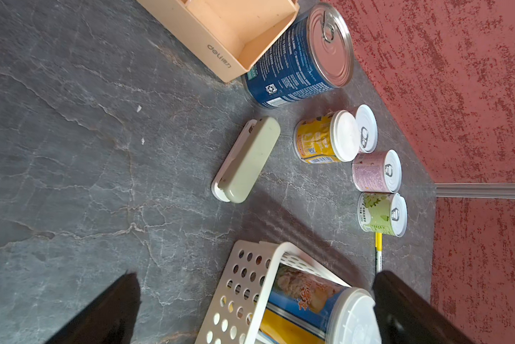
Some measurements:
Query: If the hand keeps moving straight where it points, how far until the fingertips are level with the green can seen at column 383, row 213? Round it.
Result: About 28 centimeters
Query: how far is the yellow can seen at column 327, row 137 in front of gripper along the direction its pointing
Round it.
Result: About 23 centimeters
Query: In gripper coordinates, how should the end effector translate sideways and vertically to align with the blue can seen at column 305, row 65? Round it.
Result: Right 5 centimeters, then up 4 centimeters
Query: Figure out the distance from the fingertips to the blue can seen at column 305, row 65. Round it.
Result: About 21 centimeters
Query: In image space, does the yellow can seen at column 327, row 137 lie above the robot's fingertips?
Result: Yes
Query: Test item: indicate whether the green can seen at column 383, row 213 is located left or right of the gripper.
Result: Right
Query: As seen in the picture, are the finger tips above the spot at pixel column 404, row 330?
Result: Yes
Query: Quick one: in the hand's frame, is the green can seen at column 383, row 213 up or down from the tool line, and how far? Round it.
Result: Down 21 centimeters
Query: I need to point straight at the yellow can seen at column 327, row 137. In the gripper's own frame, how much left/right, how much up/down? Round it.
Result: Right 10 centimeters, then down 5 centimeters
